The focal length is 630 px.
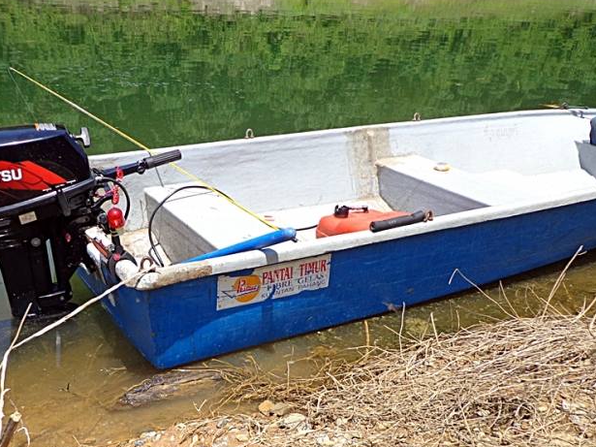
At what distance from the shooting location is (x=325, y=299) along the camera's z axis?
14.2ft

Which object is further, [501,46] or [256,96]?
[501,46]

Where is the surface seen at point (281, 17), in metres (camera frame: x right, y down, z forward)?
(-0.57, -6.53, 20.63)

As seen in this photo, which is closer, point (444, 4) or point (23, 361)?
point (23, 361)

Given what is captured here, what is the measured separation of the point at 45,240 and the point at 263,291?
1366 millimetres

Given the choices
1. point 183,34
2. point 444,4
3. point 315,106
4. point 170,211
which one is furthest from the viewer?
point 444,4

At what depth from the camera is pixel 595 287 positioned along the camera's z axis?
5.81 metres

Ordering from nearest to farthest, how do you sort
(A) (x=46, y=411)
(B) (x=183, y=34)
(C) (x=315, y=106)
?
(A) (x=46, y=411) < (C) (x=315, y=106) < (B) (x=183, y=34)

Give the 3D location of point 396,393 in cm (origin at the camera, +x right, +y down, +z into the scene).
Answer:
(51, 89, 333)

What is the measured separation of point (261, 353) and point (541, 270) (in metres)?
2.97

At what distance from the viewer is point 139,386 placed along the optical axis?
12.4 feet

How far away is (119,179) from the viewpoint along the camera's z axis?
4354 mm

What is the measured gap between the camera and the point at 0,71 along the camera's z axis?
38.3 feet

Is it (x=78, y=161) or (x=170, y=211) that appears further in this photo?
(x=170, y=211)

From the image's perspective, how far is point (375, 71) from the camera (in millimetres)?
13880

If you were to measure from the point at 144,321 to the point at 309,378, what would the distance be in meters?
1.14

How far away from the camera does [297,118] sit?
33.5 feet

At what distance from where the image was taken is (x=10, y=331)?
13.9 feet

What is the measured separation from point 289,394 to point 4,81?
378 inches

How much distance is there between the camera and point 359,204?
20.2 ft

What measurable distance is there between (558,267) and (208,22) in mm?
15133

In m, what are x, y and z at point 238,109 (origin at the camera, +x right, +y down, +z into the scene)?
(-0.99, -1.88, 10.53)

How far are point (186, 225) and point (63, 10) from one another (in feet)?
59.4
